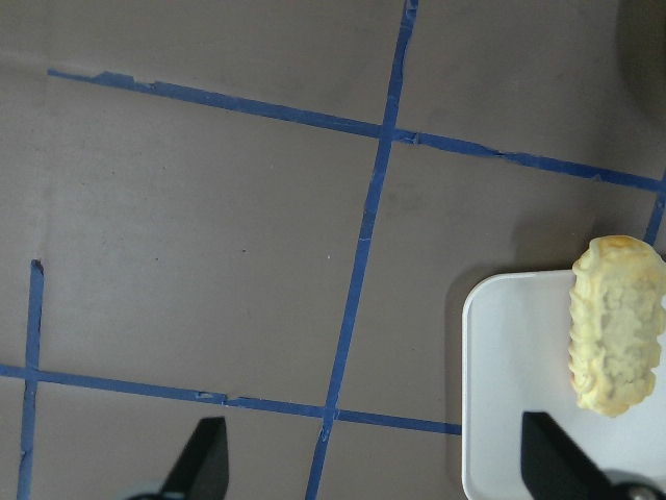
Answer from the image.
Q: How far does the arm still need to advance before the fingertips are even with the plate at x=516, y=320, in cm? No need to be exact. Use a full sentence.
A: The remaining forward travel before the fingers are even with the plate at x=516, y=320 is 24 centimeters.
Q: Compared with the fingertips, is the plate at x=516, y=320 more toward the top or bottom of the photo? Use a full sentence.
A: The plate at x=516, y=320 is nearer the top of the photo than the fingertips.
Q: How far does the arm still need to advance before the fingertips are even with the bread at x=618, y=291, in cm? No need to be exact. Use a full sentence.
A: The remaining forward travel before the fingers are even with the bread at x=618, y=291 is 20 centimeters.
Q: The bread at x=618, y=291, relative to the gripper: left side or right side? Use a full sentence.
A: The lateral correction needed for the bread at x=618, y=291 is to the right.
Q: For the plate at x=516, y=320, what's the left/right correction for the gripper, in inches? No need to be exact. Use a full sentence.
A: The left/right gap between the gripper fingers and the plate at x=516, y=320 measures 5 inches right.
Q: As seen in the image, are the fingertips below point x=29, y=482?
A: No.
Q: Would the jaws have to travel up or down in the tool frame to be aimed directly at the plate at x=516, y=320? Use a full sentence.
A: To aim directly at the plate at x=516, y=320, the end effector must shift, in its own frame, down.
